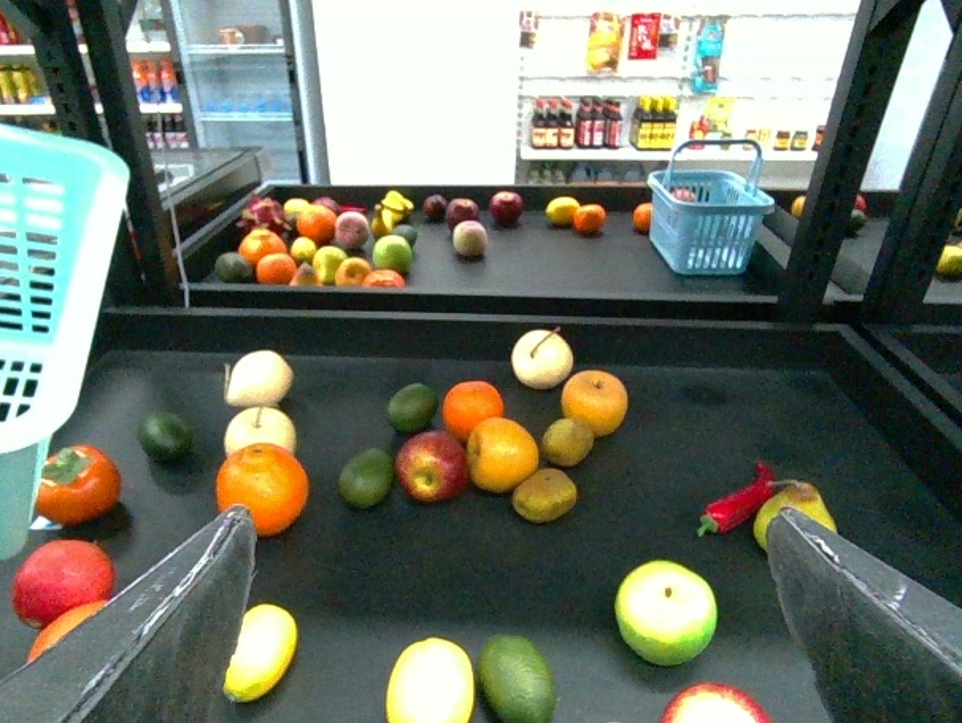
From the hand's current position, the lemon at pixel (x=430, y=690) is to the left.
Only counting the approach direction, the lemon at pixel (x=430, y=690) is forward of the fingertip plane by 22.3 cm.
